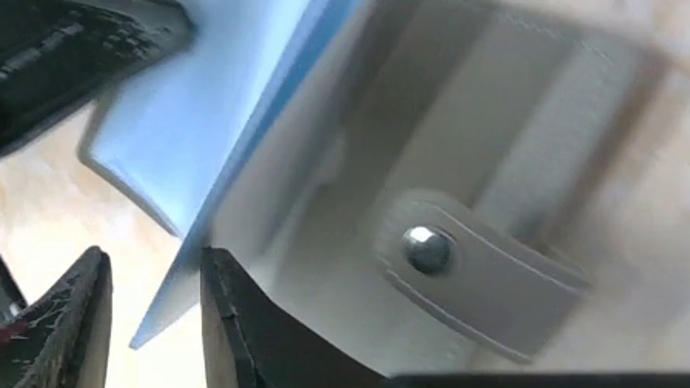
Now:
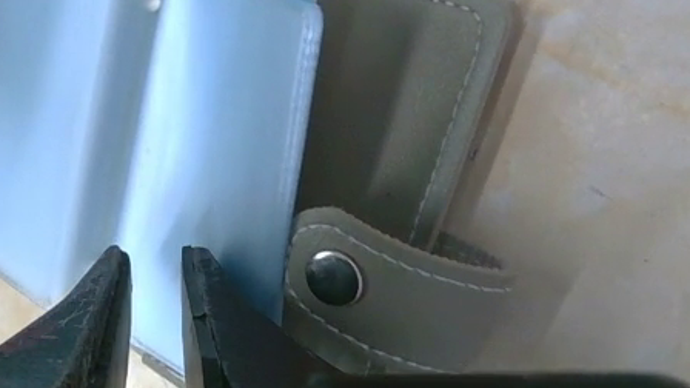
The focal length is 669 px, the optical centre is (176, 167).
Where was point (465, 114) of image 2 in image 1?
[595, 115]
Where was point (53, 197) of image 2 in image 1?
[213, 174]
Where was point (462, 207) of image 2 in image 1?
[586, 195]
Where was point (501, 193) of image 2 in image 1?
[622, 183]
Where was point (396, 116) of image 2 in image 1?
[532, 115]
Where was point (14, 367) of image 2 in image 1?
on the gripper
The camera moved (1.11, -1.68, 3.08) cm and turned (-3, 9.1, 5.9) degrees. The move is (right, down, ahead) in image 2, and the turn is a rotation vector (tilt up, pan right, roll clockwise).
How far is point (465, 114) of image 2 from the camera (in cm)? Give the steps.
Same point in image 1: (595, 115)
Lens distortion: small
Corrected for the turn = (595, 115) rotated by (3, -9.1, -5.9) degrees = (453, 51)
Shift in y = 51 - 114 = -63 px
Pixels from centre = 51 - 167 = -116 px
Depth = (focal length * move down - pixels from centre * move ahead) / shift = (669 * (-1.68) - (-116) * 3.08) / (-63) = (-1123.92 - (-357.28)) / (-63) = -766.64 / (-63) = 12.2 cm
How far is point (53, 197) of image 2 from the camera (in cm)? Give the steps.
Same point in image 1: (213, 174)
Lens distortion: small
Corrected for the turn = (213, 174) rotated by (3, -9.1, -5.9) degrees = (105, 141)
Shift in y = 141 - 197 = -56 px
Pixels from centre = 141 - 167 = -26 px
Depth = (focal length * move down - pixels from centre * move ahead) / shift = (669 * (-1.68) - (-26) * 3.08) / (-56) = (-1123.92 - (-80.08)) / (-56) = -1043.84 / (-56) = 18.6 cm
